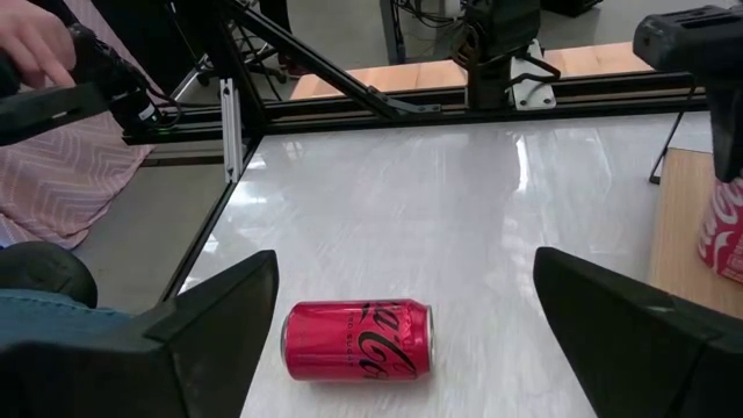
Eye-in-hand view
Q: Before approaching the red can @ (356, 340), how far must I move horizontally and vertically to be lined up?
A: 2.0 cm to the left, 14.4 cm down
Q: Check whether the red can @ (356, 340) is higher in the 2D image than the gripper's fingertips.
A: no
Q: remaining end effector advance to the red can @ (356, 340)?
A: 14.5 cm
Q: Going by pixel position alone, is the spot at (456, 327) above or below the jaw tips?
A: below
